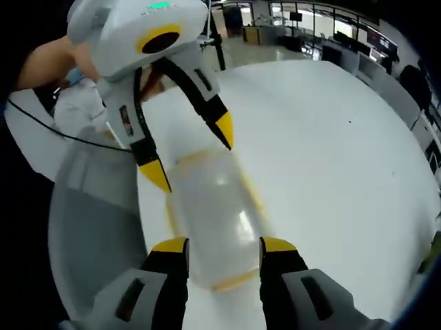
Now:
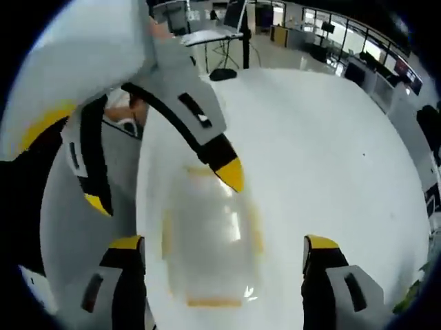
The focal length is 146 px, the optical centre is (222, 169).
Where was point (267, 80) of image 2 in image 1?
[244, 76]
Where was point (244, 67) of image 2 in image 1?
[221, 69]
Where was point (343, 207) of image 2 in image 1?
[340, 173]
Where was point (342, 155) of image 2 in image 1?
[328, 126]
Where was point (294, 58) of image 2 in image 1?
[269, 53]
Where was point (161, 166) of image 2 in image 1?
hidden
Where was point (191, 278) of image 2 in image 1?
[205, 270]
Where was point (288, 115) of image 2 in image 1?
[268, 102]
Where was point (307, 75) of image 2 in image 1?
[282, 64]
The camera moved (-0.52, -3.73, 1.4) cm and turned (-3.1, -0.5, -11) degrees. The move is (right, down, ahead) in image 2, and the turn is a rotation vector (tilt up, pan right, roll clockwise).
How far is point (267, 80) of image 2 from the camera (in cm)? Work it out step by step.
Same point in image 1: (244, 76)
Lens distortion: too large to triangulate
Depth: about 45.0 cm
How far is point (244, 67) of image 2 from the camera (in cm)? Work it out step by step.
Same point in image 1: (221, 69)
Lens distortion: too large to triangulate
Depth: about 70.0 cm
